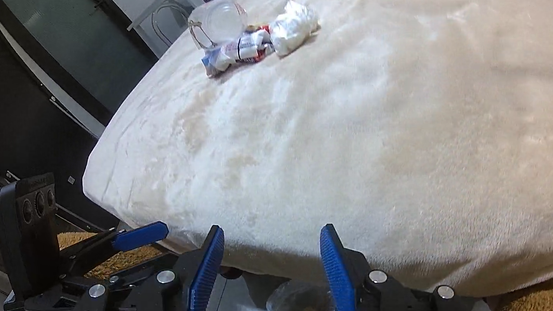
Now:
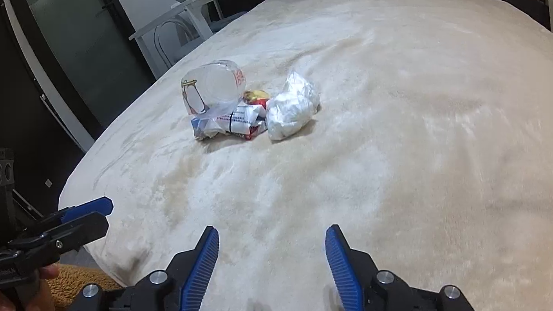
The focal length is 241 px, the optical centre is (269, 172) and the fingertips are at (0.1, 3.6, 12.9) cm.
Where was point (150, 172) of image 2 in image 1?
[168, 114]
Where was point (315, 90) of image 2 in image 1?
[313, 13]
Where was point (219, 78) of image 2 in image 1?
[222, 16]
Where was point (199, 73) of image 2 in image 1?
[203, 14]
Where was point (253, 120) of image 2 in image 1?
[259, 43]
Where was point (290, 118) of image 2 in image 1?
[292, 30]
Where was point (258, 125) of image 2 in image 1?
[265, 48]
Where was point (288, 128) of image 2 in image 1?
[292, 40]
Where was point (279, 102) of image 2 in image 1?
[279, 21]
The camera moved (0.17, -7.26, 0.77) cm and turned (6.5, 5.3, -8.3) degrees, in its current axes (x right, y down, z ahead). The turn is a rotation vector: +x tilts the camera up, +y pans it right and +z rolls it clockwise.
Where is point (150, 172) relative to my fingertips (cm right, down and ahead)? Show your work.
Same point in image 1: (168, 114)
Lens distortion: too large to triangulate
Depth ≈ 31.7 cm
Right of the camera ≈ -17.2 cm
Down from the camera ≈ 0.0 cm
Offset = (right, down, depth) - fingertips = (-17.2, 0.0, 31.7) - (0.1, 3.6, 12.9) = (-17.3, -3.6, 18.8) cm
Between the fingers? no
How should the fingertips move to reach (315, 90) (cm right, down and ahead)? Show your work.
Same point in image 1: (313, 13)
Lens distortion: too large to triangulate
Depth ≈ 28.9 cm
Right of the camera ≈ 5.8 cm
Down from the camera ≈ -10.4 cm
Offset = (right, down, depth) - fingertips = (5.8, -10.4, 28.9) - (0.1, 3.6, 12.9) = (5.7, -14.0, 16.0) cm
Between the fingers? no
